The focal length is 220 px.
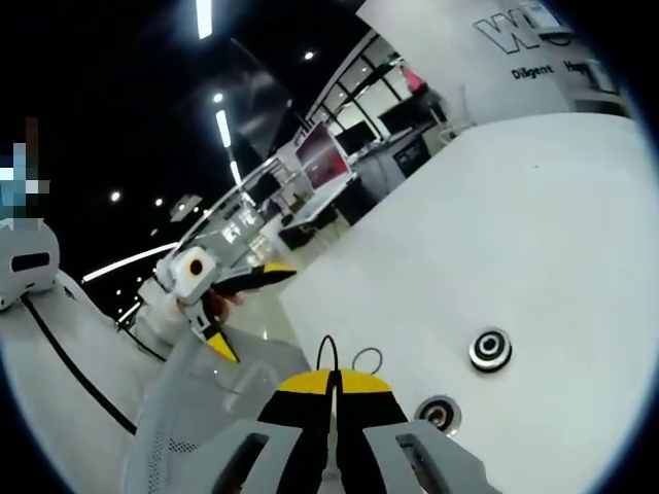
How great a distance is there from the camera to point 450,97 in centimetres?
142.5

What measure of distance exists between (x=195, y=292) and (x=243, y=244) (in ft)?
17.228

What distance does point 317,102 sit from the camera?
376.2 centimetres

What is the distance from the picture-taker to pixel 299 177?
14.884ft

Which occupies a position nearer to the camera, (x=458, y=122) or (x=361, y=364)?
(x=361, y=364)

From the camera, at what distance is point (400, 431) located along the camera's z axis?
4.8 centimetres

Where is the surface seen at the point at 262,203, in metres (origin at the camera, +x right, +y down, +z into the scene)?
(-1.181, -1.001, 3.451)

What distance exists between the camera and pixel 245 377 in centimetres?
26.2

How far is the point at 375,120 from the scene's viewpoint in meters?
3.461

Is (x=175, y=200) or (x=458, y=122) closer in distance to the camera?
(x=458, y=122)

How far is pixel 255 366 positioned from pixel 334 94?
15.916ft

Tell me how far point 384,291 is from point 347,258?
0.641 feet

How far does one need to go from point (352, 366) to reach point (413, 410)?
0.355ft

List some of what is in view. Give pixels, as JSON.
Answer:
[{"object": "wall lettering", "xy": [532, 41]}]

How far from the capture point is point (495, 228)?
10.49 inches

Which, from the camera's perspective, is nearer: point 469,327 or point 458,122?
point 469,327

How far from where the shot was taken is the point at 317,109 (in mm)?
4155

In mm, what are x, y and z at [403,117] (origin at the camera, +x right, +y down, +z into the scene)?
(1079, -2197, 2642)
